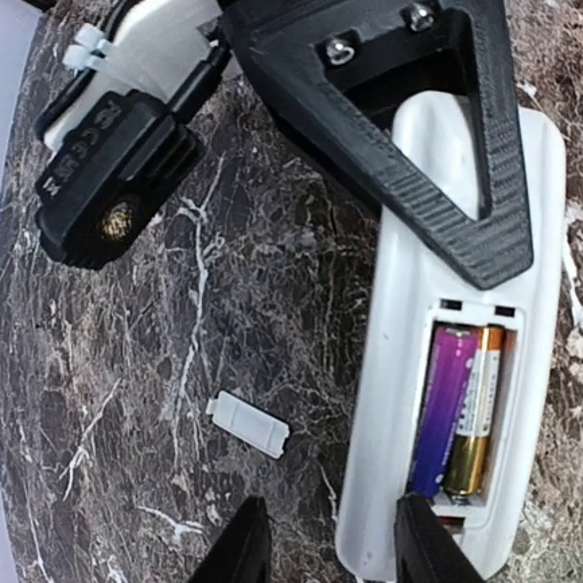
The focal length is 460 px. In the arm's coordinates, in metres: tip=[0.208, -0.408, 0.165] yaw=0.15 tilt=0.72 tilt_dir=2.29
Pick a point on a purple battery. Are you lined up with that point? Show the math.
Purple battery: pixel (455, 345)
Going straight down, the gripper lands at: (357, 497)
Offset right in the picture ~ 0.024 m
Offset up in the picture ~ 0.037 m
Picture right, in the arm's axes = (cos(yaw), sin(yaw)) = (cos(0.15), sin(0.15)) = (0.989, 0.149)
Picture up, in the arm's axes = (-sin(yaw), cos(yaw)) = (-0.149, 0.989)
Move = offset right * picture right + offset up * picture up = 0.024 * (0.989, 0.149) + 0.037 * (-0.149, 0.989) = (0.018, 0.040) m
Goal = tip + move = (0.208, -0.408) + (0.018, 0.040) = (0.226, -0.368) m
Distance to move = sqrt(0.018**2 + 0.040**2) = 0.044 m
Lined up (within 0.02 m)? 0.044 >= 0.02, so no
